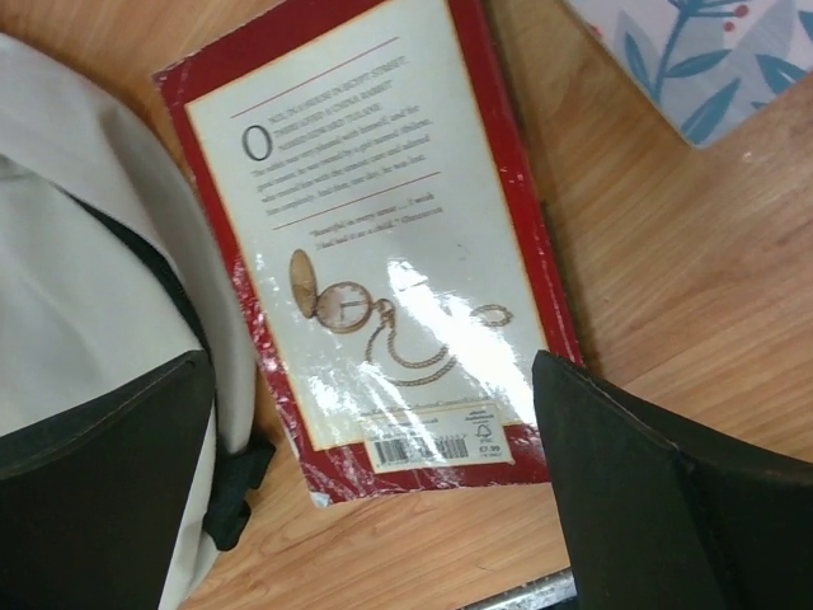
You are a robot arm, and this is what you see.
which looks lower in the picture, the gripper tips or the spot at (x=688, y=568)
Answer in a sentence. The spot at (x=688, y=568) is lower in the picture.
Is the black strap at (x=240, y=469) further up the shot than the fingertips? No.
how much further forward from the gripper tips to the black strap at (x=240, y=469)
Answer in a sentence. Moving straight along its axis, the tool tip reaches the level of the black strap at (x=240, y=469) after 2.4 cm.
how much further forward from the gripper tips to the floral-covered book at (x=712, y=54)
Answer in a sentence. Moving straight along its axis, the tool tip reaches the level of the floral-covered book at (x=712, y=54) after 5.4 cm.
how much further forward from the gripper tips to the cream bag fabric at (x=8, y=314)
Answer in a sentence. Moving straight along its axis, the tool tip reaches the level of the cream bag fabric at (x=8, y=314) after 9.0 cm.
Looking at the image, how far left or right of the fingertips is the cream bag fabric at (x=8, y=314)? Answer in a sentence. The lateral offset of the cream bag fabric at (x=8, y=314) from the gripper fingertips is 18.1 cm left.
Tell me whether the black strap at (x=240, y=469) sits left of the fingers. Yes.
